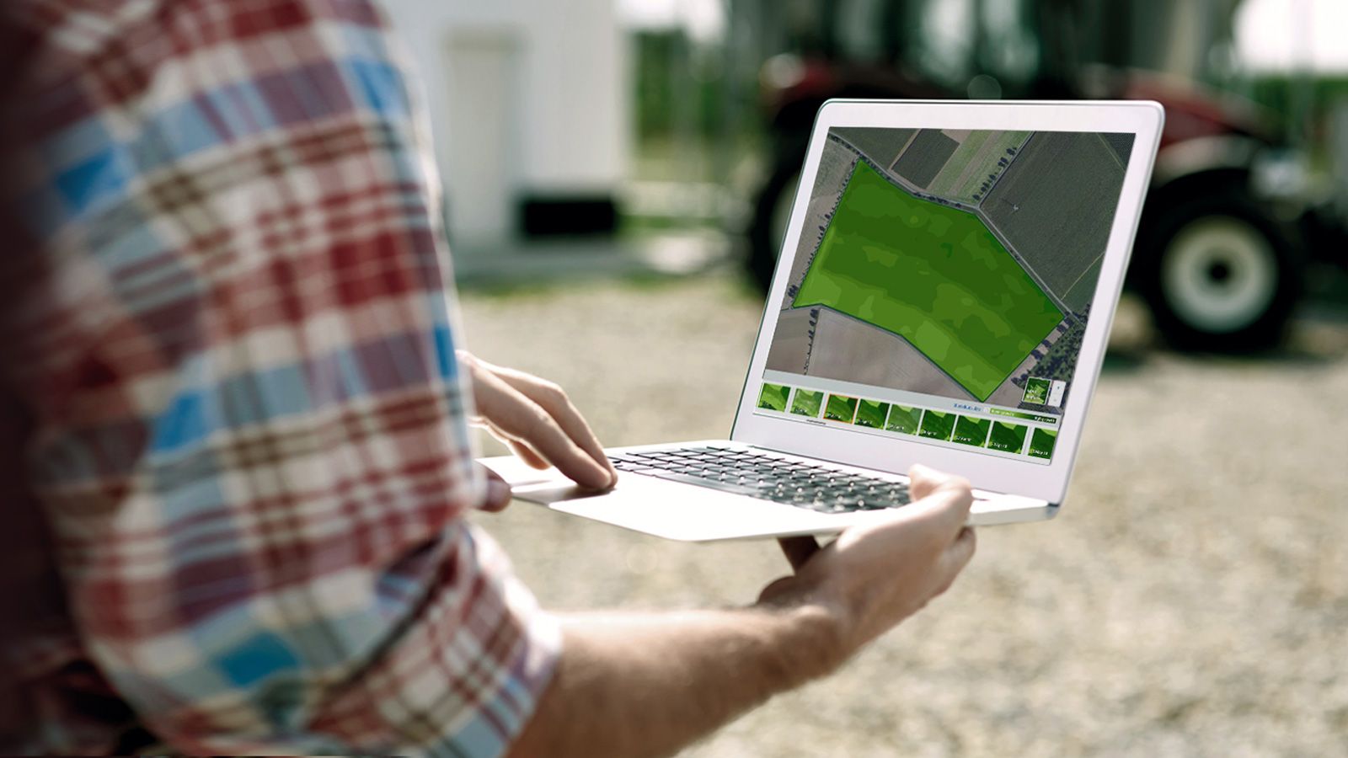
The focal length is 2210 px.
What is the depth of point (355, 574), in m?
0.832
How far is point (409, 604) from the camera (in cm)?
84.3
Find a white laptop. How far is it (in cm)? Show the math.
Pixel: (910, 327)
Edge pixels: (667, 537), (1158, 105)
Span in the image = sqrt((1158 - 667)**2 + (537 - 105)**2) = 654 px
Physical span ~ 36.1 cm
Depth = focal length * physical span / span in the image = 2210 * 36.1 / 654 = 122.0 cm
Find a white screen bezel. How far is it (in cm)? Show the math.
Pixel: (1095, 331)
Edge pixels: (853, 464), (1087, 104)
Span in the image = sqrt((1087 - 853)**2 + (464 - 104)**2) = 429 px
Physical span ~ 23.8 cm
Depth = focal length * physical span / span in the image = 2210 * 23.8 / 429 = 122.6 cm
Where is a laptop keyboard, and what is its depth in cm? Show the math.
Pixel: (766, 477)
Edge pixels: (610, 456), (906, 499)
Span in the image = sqrt((906 - 610)**2 + (499 - 456)**2) = 299 px
Physical span ~ 16.2 cm
Depth = focal length * physical span / span in the image = 2210 * 16.2 / 299 = 119.7 cm
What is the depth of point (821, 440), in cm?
126.0
